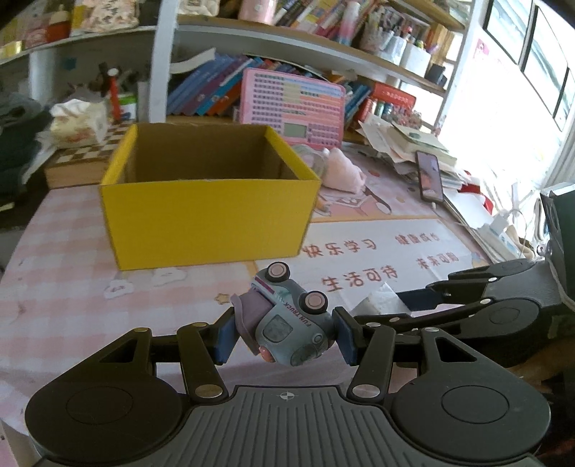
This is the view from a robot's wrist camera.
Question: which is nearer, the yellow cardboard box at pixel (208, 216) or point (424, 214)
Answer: yellow cardboard box at pixel (208, 216)

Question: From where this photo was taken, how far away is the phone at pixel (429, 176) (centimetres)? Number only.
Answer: 65.0

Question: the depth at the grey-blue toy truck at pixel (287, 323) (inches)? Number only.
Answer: 5.0

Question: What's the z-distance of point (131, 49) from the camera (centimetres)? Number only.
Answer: 58.2

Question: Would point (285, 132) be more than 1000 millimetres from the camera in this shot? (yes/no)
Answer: no

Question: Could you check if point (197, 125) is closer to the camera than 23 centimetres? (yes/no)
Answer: no

